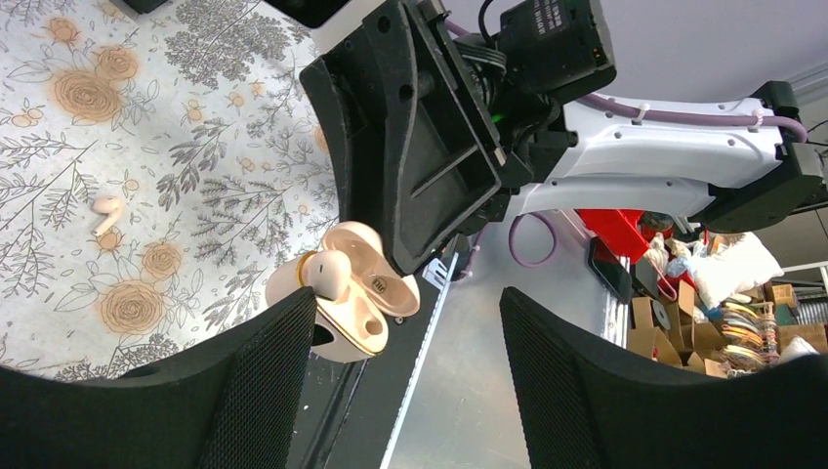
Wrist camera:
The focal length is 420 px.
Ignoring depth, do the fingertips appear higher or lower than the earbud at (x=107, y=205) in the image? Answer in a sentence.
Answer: The fingertips are lower in the image.
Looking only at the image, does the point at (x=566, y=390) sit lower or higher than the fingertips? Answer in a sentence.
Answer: The point at (x=566, y=390) is lower in the image.
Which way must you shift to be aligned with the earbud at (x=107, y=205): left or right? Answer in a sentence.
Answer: To grasp the earbud at (x=107, y=205), the jaws have to slide left.
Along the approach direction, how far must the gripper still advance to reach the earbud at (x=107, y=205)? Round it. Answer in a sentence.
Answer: The remaining forward travel before the fingers are even with the earbud at (x=107, y=205) is 14 cm.
